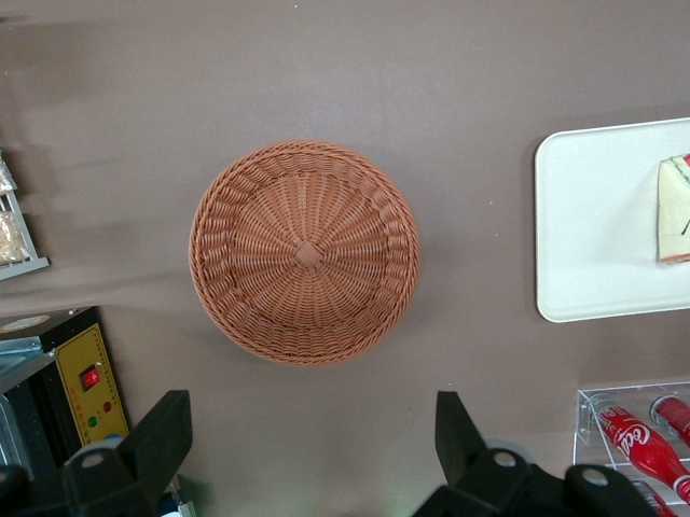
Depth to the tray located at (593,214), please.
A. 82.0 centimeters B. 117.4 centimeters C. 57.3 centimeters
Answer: C. 57.3 centimeters
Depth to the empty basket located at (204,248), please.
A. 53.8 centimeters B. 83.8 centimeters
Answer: A. 53.8 centimeters
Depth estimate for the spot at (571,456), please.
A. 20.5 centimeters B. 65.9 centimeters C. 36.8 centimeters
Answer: B. 65.9 centimeters
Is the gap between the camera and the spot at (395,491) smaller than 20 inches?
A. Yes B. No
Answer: B. No
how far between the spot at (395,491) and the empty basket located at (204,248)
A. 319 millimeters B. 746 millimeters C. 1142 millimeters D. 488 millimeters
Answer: D. 488 millimeters
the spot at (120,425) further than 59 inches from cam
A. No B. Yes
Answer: A. No
